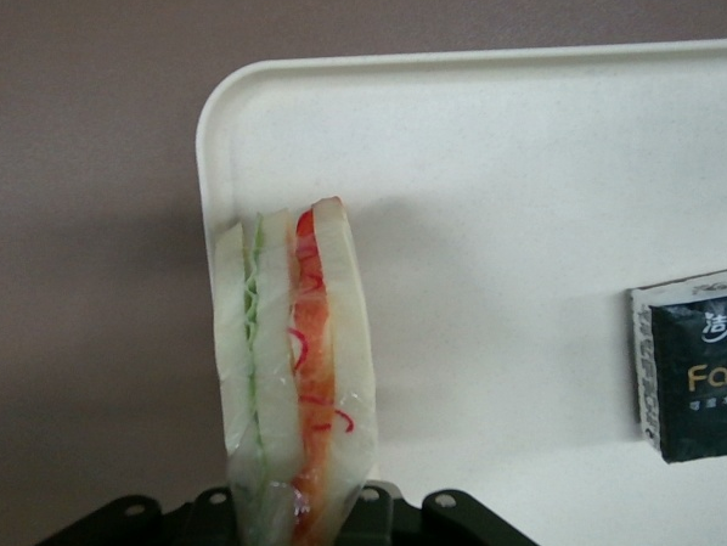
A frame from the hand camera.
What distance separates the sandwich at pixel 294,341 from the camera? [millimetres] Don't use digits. one hundred twenty-five millimetres
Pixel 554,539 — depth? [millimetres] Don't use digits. two hundred thirty-two millimetres
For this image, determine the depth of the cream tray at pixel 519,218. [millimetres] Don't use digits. two hundred six millimetres
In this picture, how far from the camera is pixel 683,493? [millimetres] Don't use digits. two hundred twenty-seven millimetres
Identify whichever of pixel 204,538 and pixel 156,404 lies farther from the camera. pixel 156,404
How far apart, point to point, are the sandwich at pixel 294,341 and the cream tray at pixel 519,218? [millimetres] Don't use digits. one hundred twenty-six millimetres
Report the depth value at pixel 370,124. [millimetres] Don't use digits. two hundred millimetres
